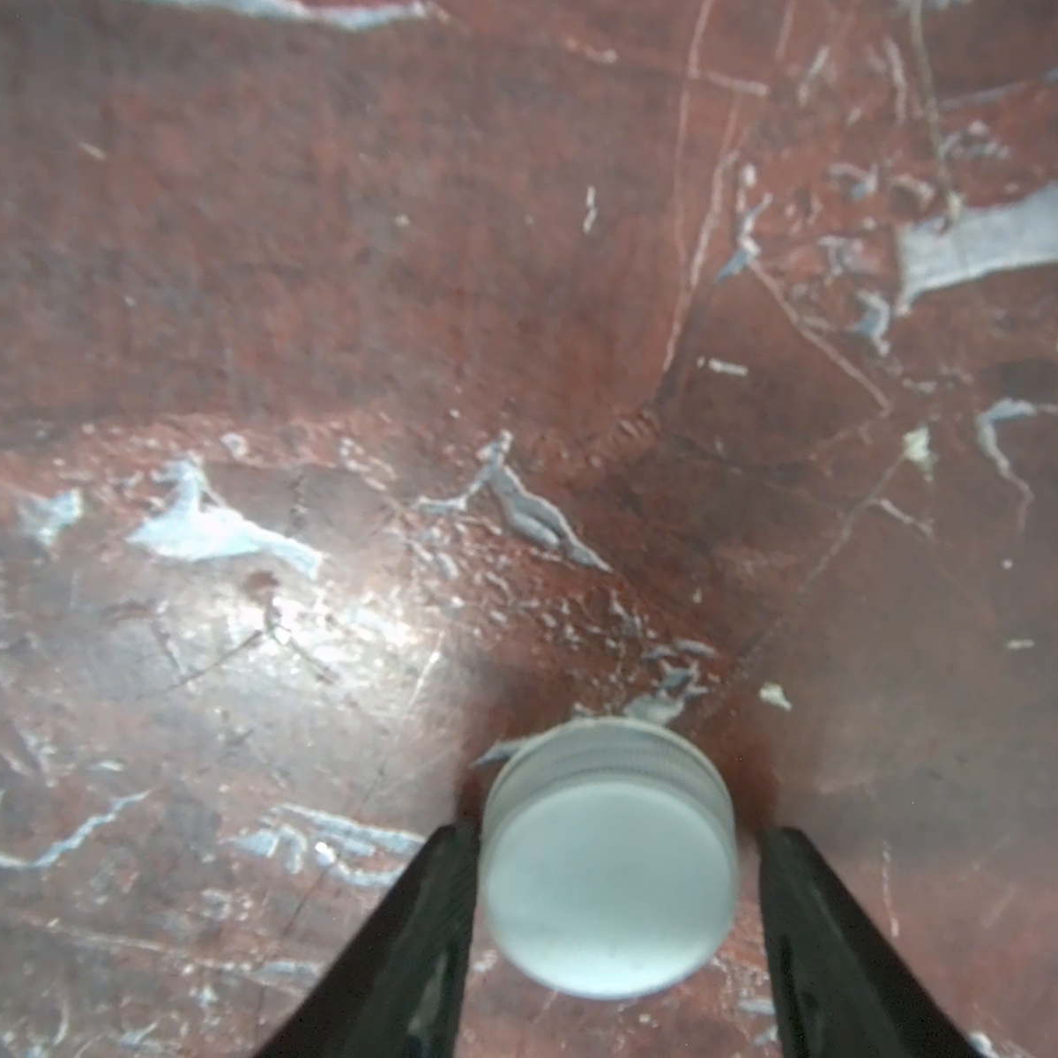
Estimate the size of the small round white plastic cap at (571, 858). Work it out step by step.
Real size ≈ 3.7 cm
Opposite edges: (482, 858), (736, 858)
Size in pixels = 736 − 482 = 254 px
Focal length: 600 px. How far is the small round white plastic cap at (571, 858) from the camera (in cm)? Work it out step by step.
Depth = focal length × real size ÷ size in pixels = 600 × 3.7 ÷ 254 = 8.7 cm
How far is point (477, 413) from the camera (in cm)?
8.0
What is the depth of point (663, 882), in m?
0.087
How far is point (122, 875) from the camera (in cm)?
10.1
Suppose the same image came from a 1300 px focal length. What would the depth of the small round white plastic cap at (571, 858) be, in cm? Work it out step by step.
Depth = focal length × real size ÷ size in pixels = 1300 × 3.7 ÷ 254 = 18.9 cm
